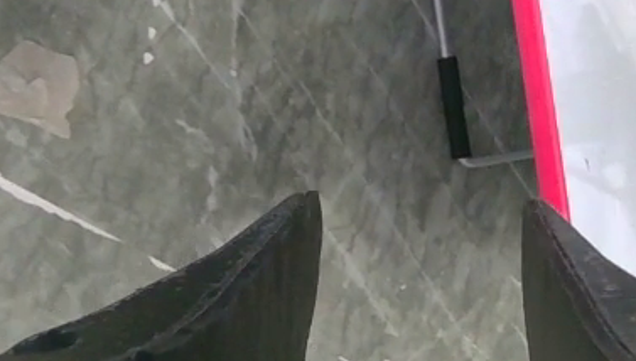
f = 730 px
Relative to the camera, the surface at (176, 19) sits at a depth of 0.319 metres.
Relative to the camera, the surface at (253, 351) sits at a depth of 0.104 metres.
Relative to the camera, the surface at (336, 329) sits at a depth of 0.348 metres.
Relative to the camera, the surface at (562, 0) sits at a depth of 0.192 metres.
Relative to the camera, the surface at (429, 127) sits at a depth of 0.365 metres.
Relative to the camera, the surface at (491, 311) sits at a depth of 0.381 metres.
